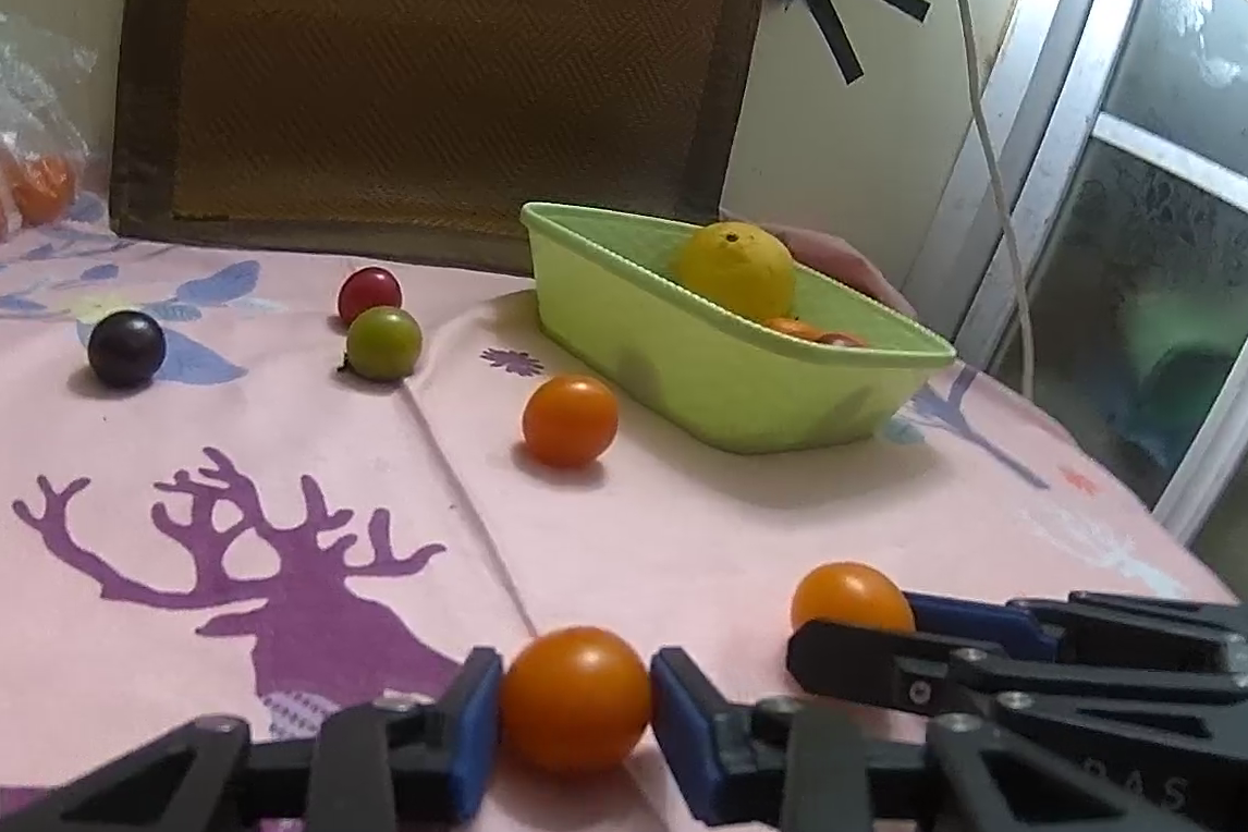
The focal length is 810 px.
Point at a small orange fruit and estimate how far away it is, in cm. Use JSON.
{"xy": [575, 698], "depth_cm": 14.0}
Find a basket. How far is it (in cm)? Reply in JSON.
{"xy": [733, 386], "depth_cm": 28.8}
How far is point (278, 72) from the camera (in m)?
0.379
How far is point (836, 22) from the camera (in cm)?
51.0
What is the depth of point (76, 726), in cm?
12.4
